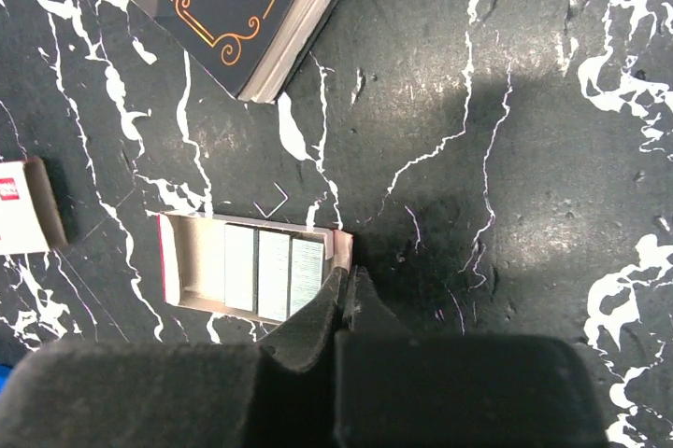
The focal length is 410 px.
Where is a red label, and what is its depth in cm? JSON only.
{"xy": [4, 184], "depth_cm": 16.8}
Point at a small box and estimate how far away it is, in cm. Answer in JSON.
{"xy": [18, 228], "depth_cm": 17.3}
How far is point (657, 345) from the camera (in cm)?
13.3
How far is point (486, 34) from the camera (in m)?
0.122
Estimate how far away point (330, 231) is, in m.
0.148
